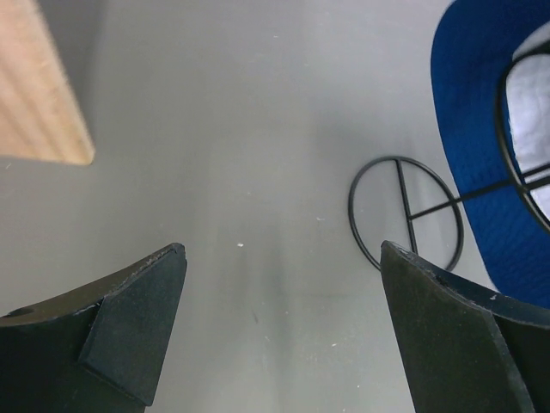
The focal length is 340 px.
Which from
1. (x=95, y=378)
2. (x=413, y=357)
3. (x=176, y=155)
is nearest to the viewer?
(x=95, y=378)

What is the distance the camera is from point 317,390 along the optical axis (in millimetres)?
277

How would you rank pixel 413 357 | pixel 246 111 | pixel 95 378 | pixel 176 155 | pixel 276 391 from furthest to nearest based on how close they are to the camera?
pixel 246 111
pixel 176 155
pixel 276 391
pixel 413 357
pixel 95 378

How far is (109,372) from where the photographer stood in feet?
0.280

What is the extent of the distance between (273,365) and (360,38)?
395 mm

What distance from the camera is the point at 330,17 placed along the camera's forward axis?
42.4 centimetres

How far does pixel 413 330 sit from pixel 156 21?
1.209ft

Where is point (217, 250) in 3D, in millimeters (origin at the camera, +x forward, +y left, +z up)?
(286, 52, -37)

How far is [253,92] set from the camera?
1.147 feet

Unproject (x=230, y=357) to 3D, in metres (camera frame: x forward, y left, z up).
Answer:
(0.264, 0.038, -0.119)

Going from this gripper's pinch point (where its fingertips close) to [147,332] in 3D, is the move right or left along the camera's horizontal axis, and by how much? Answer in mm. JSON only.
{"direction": "left", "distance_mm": 44}

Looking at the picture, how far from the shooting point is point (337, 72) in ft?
1.301

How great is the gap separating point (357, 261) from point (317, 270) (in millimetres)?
43

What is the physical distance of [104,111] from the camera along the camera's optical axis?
0.965 feet

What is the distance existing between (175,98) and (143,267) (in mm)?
249

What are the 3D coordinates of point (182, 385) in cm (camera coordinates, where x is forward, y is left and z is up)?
(24.8, 7.2, -13.2)

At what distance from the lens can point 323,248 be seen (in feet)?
1.044

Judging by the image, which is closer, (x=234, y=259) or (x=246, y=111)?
(x=234, y=259)

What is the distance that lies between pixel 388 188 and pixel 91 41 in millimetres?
328

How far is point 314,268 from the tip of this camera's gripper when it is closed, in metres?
0.167

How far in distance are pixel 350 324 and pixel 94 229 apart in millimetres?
231

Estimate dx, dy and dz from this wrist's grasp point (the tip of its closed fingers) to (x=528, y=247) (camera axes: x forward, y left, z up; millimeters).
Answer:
(34, -137, -3)

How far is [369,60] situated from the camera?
420 millimetres

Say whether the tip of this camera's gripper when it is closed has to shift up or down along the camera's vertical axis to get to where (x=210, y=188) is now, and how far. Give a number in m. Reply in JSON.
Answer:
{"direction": "up", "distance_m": 0.035}

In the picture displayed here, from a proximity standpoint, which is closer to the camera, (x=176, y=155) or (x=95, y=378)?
(x=95, y=378)

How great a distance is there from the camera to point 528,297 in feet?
0.611

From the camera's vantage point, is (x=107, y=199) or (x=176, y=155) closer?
(x=107, y=199)
